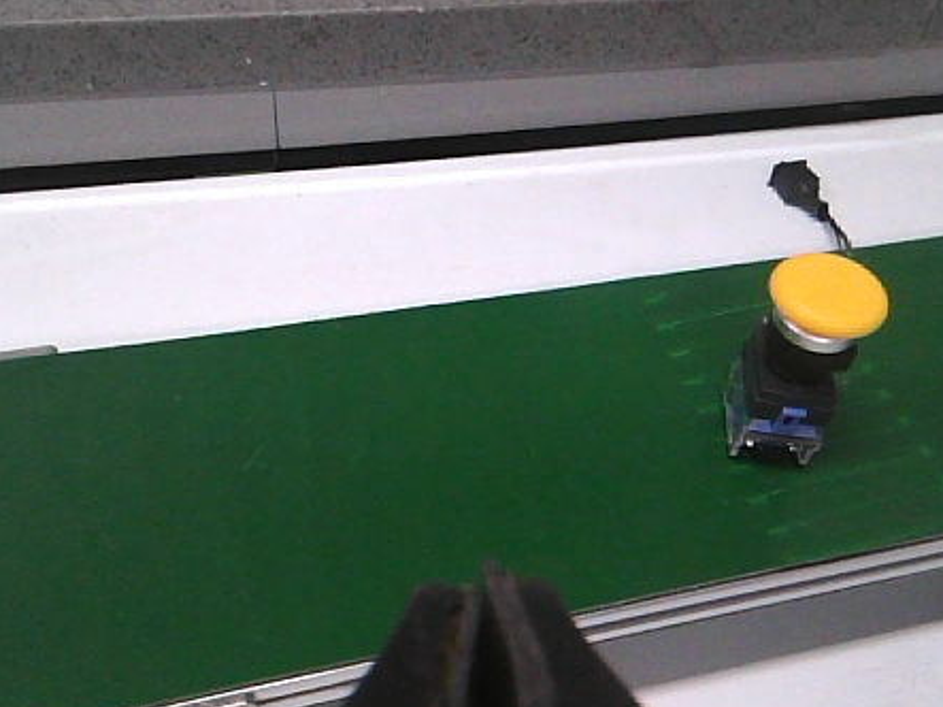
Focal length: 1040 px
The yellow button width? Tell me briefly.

About 36mm across.

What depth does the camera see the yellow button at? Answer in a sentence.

It's roughly 335mm from the lens.

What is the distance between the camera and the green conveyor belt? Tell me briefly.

About 344mm from the camera.

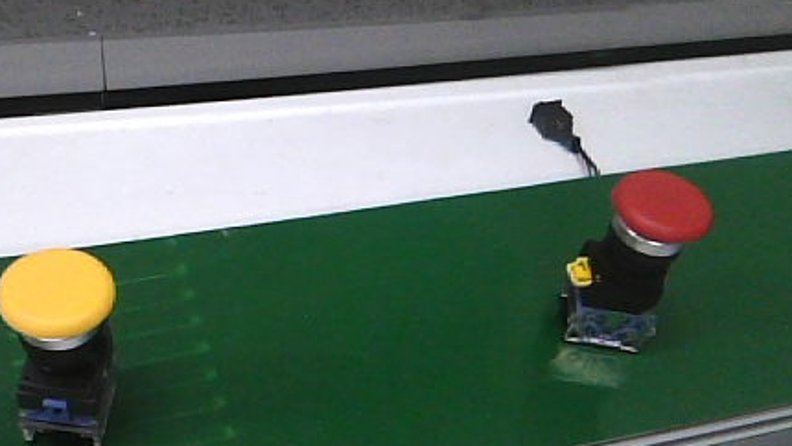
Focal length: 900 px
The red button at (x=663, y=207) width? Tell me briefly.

About 35mm across.

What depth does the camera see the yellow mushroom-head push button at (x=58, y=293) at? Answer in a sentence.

It's roughly 293mm from the lens.

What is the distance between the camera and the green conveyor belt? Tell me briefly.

About 387mm from the camera.

